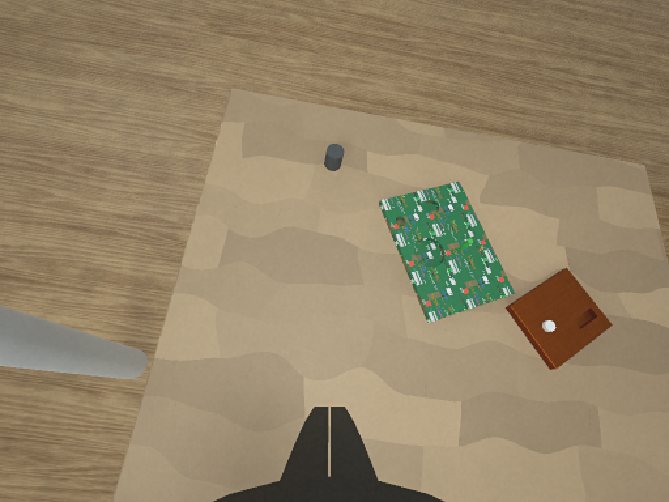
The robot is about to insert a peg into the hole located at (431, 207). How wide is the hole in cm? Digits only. 2
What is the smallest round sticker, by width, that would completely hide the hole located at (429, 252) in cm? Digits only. 4
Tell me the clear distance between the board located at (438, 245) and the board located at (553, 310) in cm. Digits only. 1
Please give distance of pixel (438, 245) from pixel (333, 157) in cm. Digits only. 19
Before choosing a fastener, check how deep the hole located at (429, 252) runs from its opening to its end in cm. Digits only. 1
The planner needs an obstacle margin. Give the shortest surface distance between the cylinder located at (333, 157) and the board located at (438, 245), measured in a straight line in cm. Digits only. 8
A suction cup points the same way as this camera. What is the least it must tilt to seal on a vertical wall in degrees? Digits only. 68
